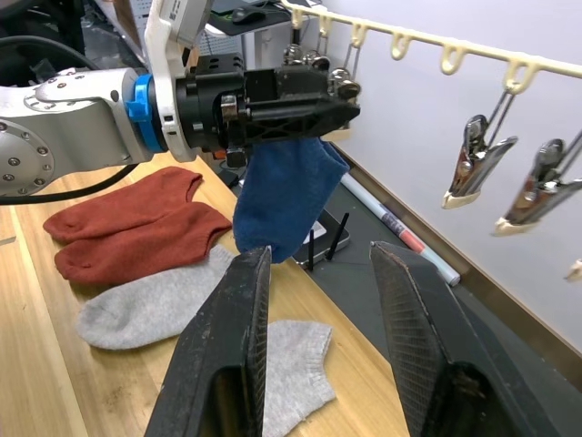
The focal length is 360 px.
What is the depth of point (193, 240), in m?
0.439
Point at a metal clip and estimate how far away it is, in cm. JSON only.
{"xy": [544, 190], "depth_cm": 22.1}
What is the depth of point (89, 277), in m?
0.396
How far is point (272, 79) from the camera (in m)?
0.242
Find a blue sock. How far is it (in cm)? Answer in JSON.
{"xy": [294, 175], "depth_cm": 32.1}
